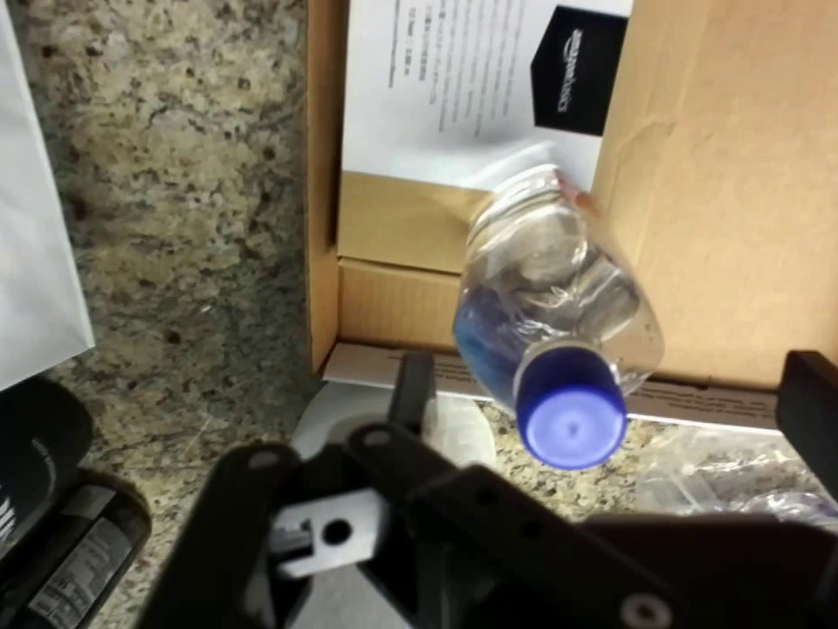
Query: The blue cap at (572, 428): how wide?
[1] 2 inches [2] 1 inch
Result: 2
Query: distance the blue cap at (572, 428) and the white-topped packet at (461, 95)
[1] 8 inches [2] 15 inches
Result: 1
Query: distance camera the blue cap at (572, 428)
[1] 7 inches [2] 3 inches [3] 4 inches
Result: 1
